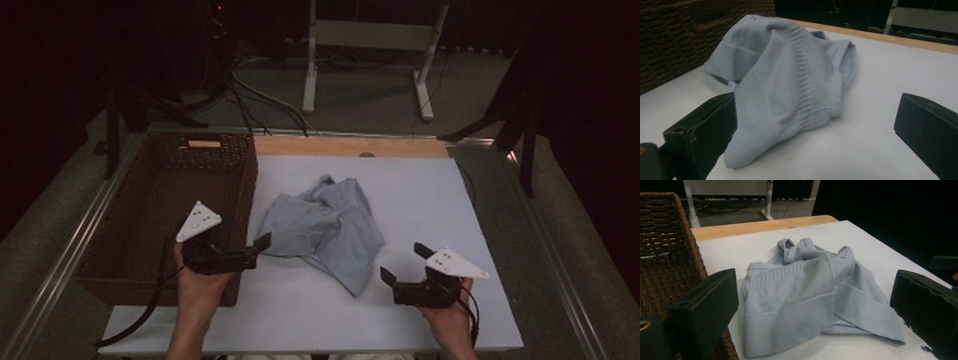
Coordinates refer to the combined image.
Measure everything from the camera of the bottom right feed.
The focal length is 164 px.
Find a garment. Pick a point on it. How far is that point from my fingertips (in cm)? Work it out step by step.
Where the fingertips would meet: pixel (812, 281), depth: about 11.4 cm
Garment: pixel (812, 292), depth: about 22.1 cm
Forward = object depth - fingertip depth = 22.1 - 11.4 = 10.7 cm
Right of the fingertips: about 0.9 cm
Down from the fingertips: about 2.3 cm
Straight-line distance = sqrt(forward^2 + right^2 + down^2) = sqrt(10.7^2 + 0.9^2 + 2.3^2) = 11.0 cm
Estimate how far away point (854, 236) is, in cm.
56.6
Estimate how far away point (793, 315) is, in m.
0.217
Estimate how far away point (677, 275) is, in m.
0.283
